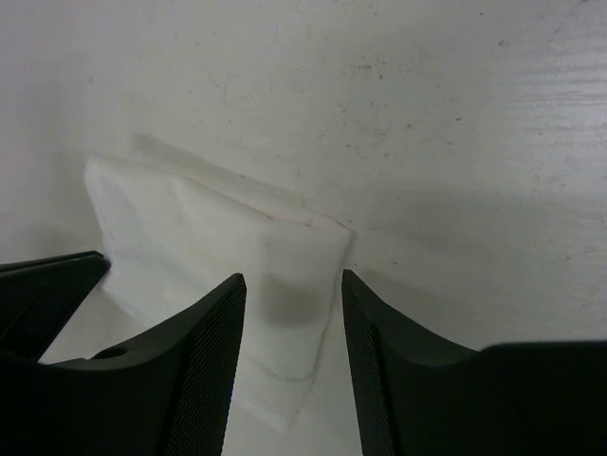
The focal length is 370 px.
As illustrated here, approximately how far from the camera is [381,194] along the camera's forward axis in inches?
6.32

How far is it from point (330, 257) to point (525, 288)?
0.081m

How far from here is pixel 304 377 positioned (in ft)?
0.638

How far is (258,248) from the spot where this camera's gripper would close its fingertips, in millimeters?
48

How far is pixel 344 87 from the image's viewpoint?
165 mm

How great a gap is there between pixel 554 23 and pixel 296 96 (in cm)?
10.4

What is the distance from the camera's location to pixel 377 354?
8.0 centimetres

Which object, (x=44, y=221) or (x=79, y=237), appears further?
(x=44, y=221)

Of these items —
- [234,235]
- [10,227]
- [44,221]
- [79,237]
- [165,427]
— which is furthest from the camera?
[10,227]

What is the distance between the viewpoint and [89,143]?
0.287 m

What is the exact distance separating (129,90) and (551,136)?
0.813ft

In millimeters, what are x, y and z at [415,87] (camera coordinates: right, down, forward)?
(44, -57, 148)

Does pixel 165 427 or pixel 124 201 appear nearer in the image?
pixel 165 427

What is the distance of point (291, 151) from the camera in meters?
0.184

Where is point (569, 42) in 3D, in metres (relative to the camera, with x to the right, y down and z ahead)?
(0.086, -0.061, 0.120)

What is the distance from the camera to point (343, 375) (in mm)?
181

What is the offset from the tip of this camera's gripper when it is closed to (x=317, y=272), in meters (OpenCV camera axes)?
(0.011, 0.001, 0.033)

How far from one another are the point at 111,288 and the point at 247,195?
13.7 centimetres

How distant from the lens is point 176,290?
0.226 metres

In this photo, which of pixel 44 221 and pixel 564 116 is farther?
pixel 44 221

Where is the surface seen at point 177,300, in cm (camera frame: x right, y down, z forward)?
(-7.9, 4.3, 23.0)

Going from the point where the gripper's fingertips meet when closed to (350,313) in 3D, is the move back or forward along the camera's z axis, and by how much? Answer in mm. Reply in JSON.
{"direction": "back", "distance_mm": 24}

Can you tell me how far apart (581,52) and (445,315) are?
102mm

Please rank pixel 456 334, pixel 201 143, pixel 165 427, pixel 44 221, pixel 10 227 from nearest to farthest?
pixel 165 427, pixel 456 334, pixel 201 143, pixel 44 221, pixel 10 227

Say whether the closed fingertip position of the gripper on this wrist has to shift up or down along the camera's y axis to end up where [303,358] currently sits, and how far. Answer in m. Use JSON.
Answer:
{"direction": "down", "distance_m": 0.047}

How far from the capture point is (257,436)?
0.219 metres

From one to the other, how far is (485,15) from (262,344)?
180mm
